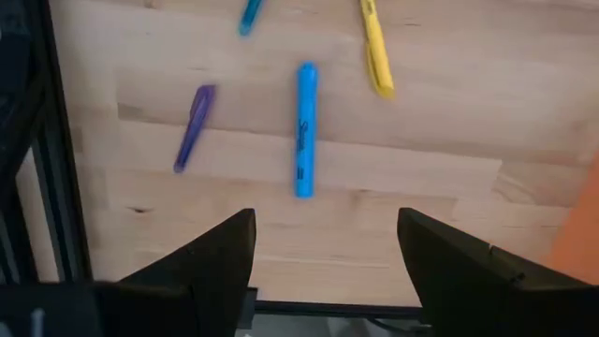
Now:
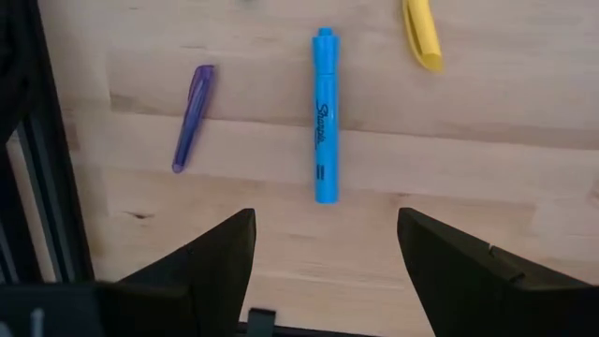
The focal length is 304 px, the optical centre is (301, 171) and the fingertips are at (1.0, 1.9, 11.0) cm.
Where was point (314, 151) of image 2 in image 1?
[295, 157]
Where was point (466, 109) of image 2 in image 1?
[411, 127]
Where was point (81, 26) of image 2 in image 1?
[94, 45]
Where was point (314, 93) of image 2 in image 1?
[297, 112]
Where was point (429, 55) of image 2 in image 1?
[385, 87]
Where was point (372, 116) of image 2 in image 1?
[341, 130]
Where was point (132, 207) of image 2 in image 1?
[132, 202]
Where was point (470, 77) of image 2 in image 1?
[414, 104]
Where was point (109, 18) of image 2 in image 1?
[121, 40]
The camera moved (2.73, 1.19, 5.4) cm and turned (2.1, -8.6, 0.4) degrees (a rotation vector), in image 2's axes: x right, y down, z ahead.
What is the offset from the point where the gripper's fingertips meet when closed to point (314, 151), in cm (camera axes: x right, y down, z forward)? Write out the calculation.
Match in image 1: (295, 157)
Lens distortion: small
Corrected for the turn = (295, 157) rotated by (-2.1, 8.6, -0.4) degrees = (341, 168)
Parallax in x = 341 - 314 = 27 px
Pixels from centre = 341 - 301 = 40 px
Depth = (focal length * move right - pixels from centre * move ahead) / parallax = (304 * 2.73 - 40 * 5.4) / 27 = (829.92 - 216) / 27 = 613.92 / 27 = 22.7 cm
Right of the camera = (x - centre x) * depth / focal length = (314 - 301) * 22.7 / 304 = 1.0 cm
Down from the camera = (y - centre y) * depth / focal length = (151 - 171) * 22.7 / 304 = -1.5 cm
Offset = (right, down, depth) - fingertips = (1.0, -1.5, 22.7) - (1.0, 1.9, 11.0) = (0.0, -3.4, 11.7) cm
Is that point where the fingertips would close? no
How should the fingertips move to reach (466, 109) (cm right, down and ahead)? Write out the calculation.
Match in image 1: (411, 127)
Lens distortion: small
Corrected for the turn = (411, 127) rotated by (-2.1, 8.6, -0.4) degrees = (465, 135)
Parallax in y = 135 - 109 = 26 px
Pixels from centre = 135 - 171 = -36 px
Depth = (focal length * move down - pixels from centre * move ahead) / parallax = (304 * 1.19 - (-36) * 5.4) / 26 = (361.76 - (-194.4)) / 26 = 556.16 / 26 = 21.4 cm
Right of the camera = (x - centre x) * depth / focal length = (466 - 301) * 21.4 / 304 = 11.6 cm
Down from the camera = (y - centre y) * depth / focal length = (109 - 171) * 21.4 / 304 = -4.4 cm
Offset = (right, down, depth) - fingertips = (11.6, -4.4, 21.4) - (1.0, 1.9, 11.0) = (10.6, -6.3, 10.4) cm
Is that point where the fingertips would close? no
